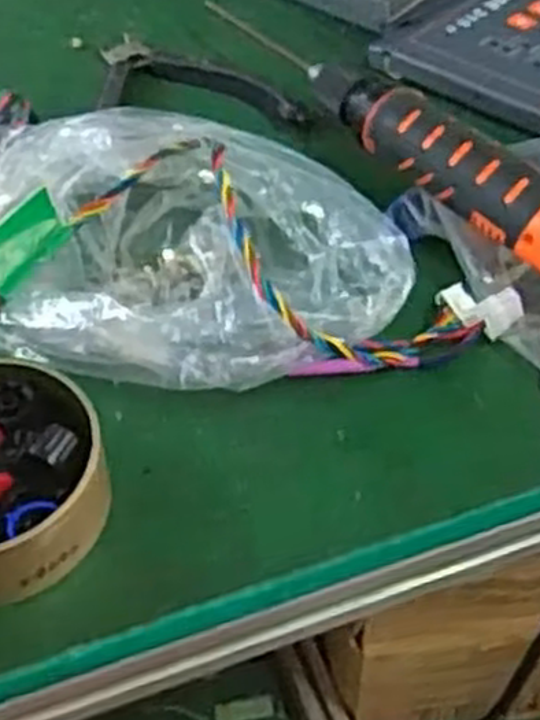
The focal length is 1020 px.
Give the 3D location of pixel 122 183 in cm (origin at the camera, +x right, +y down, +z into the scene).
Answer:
(-7.8, -9.4, 53.9)

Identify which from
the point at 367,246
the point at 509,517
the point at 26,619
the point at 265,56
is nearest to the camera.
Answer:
the point at 26,619

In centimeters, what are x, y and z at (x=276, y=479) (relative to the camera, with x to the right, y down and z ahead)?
(0.3, 5.1, 44.3)

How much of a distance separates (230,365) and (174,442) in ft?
0.141

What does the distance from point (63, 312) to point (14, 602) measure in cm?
13.3

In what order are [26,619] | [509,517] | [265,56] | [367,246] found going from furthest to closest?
[265,56]
[367,246]
[509,517]
[26,619]

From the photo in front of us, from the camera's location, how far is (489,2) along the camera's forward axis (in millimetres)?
672

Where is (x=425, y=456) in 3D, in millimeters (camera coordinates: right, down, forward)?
(69, 42, 456)

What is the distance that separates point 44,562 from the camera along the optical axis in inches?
15.70

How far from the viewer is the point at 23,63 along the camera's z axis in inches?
26.30

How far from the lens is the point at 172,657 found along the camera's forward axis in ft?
1.412

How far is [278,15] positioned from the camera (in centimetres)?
70.1

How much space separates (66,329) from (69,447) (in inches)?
2.83

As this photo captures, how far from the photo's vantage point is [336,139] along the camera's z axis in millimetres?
614

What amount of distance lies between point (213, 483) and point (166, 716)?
72.5 cm

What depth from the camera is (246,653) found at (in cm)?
44.9

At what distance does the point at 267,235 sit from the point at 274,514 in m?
0.174

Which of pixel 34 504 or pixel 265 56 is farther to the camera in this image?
pixel 265 56

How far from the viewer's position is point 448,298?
0.495 metres

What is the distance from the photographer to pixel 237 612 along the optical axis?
418 mm

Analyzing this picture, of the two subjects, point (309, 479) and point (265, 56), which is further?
point (265, 56)

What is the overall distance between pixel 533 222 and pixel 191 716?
780 millimetres
